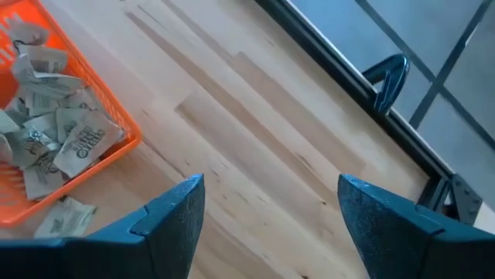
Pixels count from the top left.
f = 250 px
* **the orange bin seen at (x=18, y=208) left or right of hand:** Left.
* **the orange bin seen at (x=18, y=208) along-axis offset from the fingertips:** 6.4 cm.
